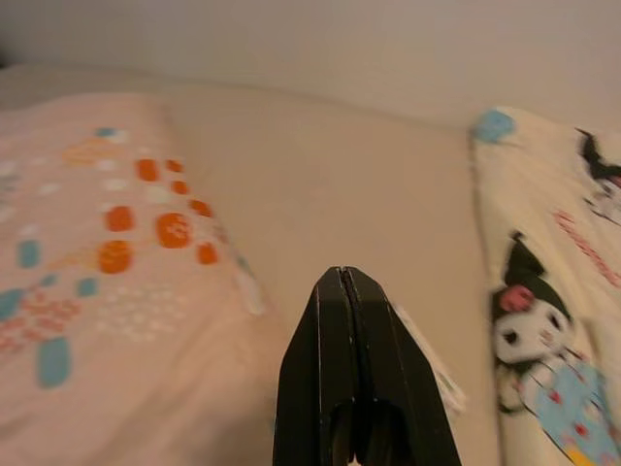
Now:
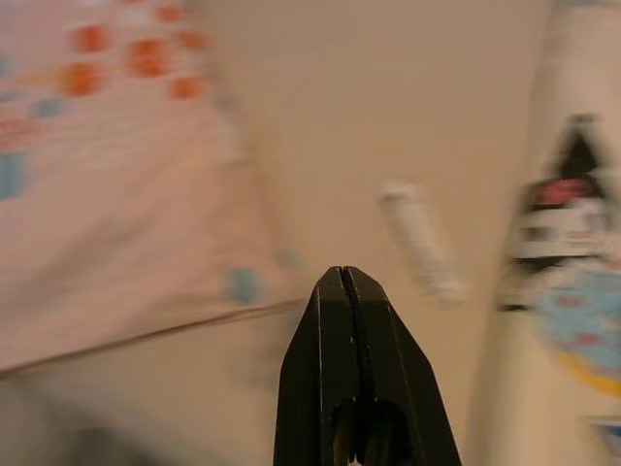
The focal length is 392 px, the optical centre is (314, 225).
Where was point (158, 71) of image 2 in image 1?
[184, 240]
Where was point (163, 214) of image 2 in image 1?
[209, 375]
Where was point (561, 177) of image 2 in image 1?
[518, 283]
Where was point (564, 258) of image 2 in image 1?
[543, 356]
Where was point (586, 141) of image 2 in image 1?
[528, 251]
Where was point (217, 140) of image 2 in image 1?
[246, 296]
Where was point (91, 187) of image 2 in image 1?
[138, 360]
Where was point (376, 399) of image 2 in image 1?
on the gripper
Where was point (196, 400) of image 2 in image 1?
out of view
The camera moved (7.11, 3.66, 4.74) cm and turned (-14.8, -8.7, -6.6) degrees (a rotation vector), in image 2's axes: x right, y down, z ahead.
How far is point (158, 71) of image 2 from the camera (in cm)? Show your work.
In image 1: (184, 240)
Lens distortion: small
Without the rotation = (184, 240) rotated by (14.8, 8.7, 6.6) degrees = (250, 127)
Disparity in x = 250 - 158 = 92 px
Pixels from centre = 250 - 314 = -64 px
Depth = (focal length · move right - pixels from centre · move ahead) / disparity = (392 · 7.11 - (-64) · 4.74) / 92 = (2787.12 - (-303.36)) / 92 = 3090.48 / 92 = 33.6 cm
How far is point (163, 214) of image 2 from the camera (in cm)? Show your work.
In image 1: (209, 375)
Lens distortion: small
Without the rotation = (209, 375) rotated by (14.8, 8.7, 6.6) degrees = (266, 256)
Disparity in x = 266 - 163 = 103 px
Pixels from centre = 266 - 314 = -48 px
Depth = (focal length · move right - pixels from centre · move ahead) / disparity = (392 · 7.11 - (-48) · 4.74) / 103 = (2787.12 - (-227.52)) / 103 = 3014.64 / 103 = 29.3 cm
